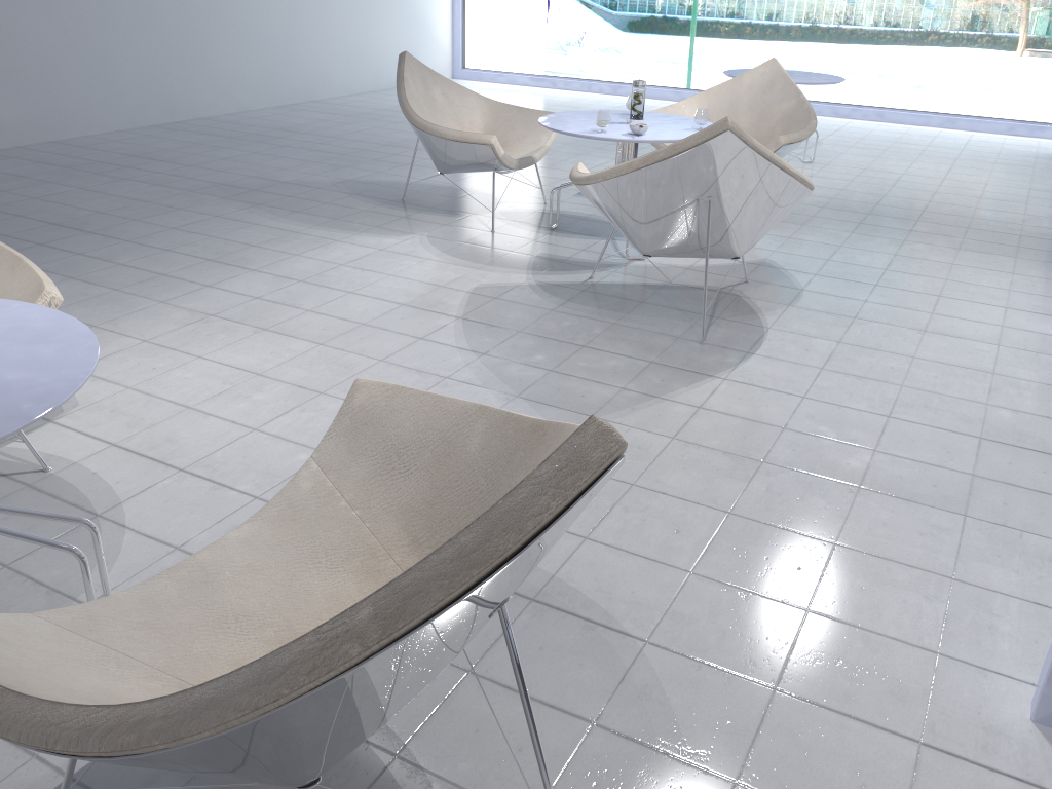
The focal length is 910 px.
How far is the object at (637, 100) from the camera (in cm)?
411.4
